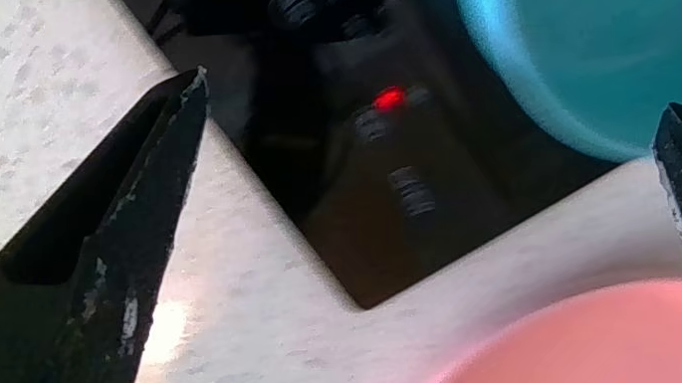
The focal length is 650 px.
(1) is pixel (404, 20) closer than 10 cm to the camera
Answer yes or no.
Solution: No.
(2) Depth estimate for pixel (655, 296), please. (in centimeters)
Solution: 26.7 cm.
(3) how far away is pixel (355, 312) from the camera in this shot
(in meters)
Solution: 0.253 m.
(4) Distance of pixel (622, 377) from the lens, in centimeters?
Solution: 27.8 cm.
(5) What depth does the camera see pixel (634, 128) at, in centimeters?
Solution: 19.0 cm.
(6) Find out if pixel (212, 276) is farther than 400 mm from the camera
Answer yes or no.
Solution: No.
